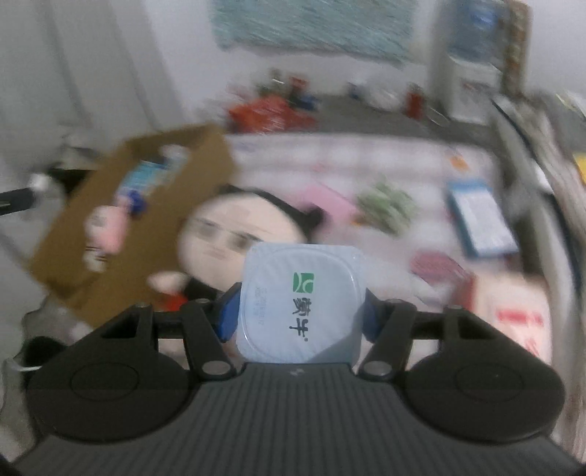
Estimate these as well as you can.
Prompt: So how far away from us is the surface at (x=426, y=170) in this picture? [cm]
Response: 43 cm.

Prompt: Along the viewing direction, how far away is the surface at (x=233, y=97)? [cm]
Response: 150 cm.

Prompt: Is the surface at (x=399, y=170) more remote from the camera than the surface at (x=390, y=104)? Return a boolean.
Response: False

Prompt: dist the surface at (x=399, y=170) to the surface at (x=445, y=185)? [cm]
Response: 9 cm.

